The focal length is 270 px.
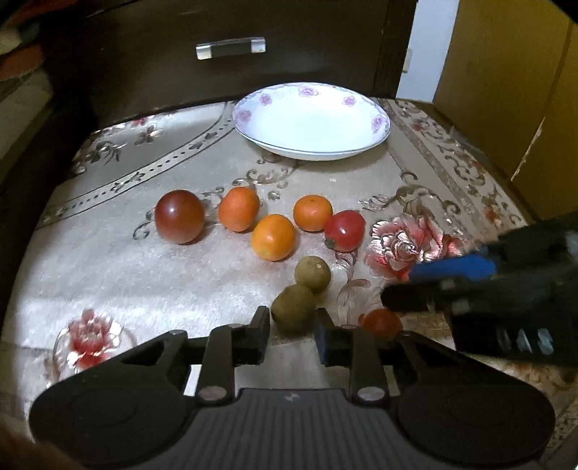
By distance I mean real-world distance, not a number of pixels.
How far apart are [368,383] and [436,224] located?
0.665ft

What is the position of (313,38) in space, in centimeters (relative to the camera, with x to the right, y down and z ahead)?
(3.1, -29.1, 28.4)

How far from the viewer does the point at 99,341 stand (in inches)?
5.85

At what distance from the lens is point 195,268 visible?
0.630 feet

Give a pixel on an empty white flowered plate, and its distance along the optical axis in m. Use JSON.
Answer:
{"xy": [310, 120], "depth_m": 0.307}

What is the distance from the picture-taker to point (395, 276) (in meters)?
0.192

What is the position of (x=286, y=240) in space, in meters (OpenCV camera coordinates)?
(-0.003, -0.007, 0.187)

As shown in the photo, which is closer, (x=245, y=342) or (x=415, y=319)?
(x=245, y=342)

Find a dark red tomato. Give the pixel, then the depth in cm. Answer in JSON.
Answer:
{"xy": [180, 217], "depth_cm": 18.2}

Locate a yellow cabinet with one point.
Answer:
(506, 72)

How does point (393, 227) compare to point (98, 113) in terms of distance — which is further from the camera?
point (98, 113)

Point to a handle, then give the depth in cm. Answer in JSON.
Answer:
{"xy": [230, 46], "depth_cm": 26.2}

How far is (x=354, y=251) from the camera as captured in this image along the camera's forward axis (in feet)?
0.675

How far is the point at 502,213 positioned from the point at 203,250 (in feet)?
1.025

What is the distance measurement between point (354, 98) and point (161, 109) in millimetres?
274

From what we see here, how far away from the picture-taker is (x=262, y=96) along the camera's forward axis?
12.12 inches

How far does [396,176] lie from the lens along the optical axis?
0.854ft

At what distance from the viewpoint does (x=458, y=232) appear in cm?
21.7

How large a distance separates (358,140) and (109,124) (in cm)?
36.2

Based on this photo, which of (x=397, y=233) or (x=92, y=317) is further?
(x=397, y=233)

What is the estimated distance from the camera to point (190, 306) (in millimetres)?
174
